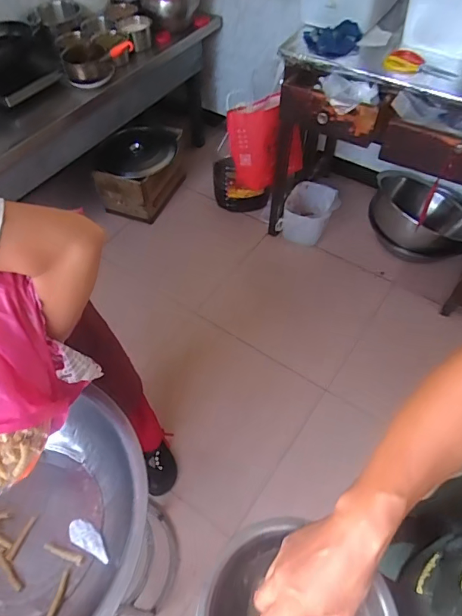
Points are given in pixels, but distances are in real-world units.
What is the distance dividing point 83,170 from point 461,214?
1556 mm

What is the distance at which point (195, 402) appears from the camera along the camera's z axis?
5.523 feet

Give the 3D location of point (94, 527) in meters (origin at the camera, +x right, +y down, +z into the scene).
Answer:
(-0.221, 0.352, 0.688)

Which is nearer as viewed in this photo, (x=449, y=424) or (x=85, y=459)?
(x=449, y=424)

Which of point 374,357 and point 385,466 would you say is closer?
point 385,466

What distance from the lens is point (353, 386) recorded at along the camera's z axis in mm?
1735

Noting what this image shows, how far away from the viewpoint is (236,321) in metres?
1.763

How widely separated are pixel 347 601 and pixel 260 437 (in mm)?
1339

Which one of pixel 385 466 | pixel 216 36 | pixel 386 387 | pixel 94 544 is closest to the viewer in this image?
pixel 385 466

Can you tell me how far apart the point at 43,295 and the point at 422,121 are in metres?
1.108

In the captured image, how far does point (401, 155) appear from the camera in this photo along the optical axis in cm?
122.8

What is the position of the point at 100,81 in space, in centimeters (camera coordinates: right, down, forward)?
(-53.6, -91.5, 175.2)

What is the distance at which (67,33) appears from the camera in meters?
1.810

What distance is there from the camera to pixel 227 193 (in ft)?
6.275

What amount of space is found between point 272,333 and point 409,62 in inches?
39.64

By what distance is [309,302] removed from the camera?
5.855ft

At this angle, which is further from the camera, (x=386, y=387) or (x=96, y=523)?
(x=386, y=387)

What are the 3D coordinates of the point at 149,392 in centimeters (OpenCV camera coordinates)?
(-30.9, 31.8, 162.4)

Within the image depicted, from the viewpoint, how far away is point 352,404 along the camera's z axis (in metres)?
1.735

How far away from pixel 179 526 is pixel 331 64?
1441 mm

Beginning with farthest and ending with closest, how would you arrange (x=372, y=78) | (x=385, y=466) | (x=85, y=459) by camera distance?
(x=372, y=78)
(x=85, y=459)
(x=385, y=466)

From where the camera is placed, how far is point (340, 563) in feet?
1.291

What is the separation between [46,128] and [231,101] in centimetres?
78.3
